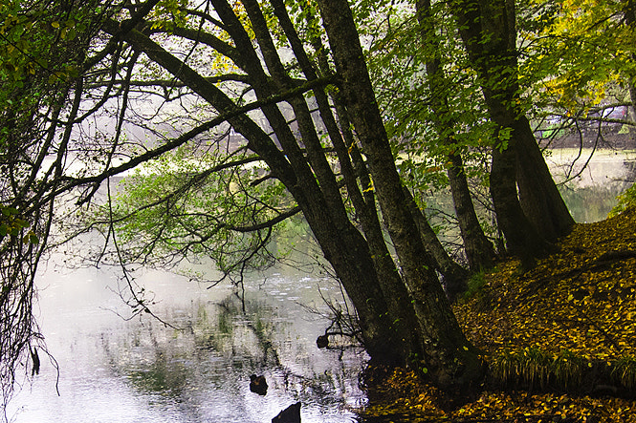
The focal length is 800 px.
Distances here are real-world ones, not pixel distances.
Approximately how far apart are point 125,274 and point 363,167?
5090 millimetres

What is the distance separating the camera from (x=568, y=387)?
37.2 feet

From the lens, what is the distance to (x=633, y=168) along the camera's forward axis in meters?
40.4

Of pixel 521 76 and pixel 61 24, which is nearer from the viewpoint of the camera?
pixel 61 24

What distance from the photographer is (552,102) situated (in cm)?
1462

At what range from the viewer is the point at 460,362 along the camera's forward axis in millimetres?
11953

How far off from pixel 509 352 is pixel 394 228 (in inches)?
99.8

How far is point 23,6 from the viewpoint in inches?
301

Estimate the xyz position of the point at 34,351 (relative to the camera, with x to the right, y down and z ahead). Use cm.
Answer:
(-267, 132, 720)

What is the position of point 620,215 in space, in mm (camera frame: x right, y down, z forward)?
(5449, 173, 16276)

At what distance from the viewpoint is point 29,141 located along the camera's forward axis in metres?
7.26

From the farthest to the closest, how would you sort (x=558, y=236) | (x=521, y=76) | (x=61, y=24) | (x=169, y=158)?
1. (x=169, y=158)
2. (x=558, y=236)
3. (x=521, y=76)
4. (x=61, y=24)

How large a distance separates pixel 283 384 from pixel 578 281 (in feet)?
17.4

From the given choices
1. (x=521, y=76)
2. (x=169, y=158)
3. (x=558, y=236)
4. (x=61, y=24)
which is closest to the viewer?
(x=61, y=24)

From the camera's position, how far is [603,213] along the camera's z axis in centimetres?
3683

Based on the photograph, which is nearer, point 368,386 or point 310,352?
point 368,386

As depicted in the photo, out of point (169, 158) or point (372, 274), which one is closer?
point (372, 274)

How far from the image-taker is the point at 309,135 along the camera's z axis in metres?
13.5

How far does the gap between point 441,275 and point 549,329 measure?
4428 mm

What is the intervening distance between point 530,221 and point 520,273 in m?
1.14

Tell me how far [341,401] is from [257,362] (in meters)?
3.86

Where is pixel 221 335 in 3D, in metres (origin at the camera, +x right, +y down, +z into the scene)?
(-2.50, 3.21, 20.46)

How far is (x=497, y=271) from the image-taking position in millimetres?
15930
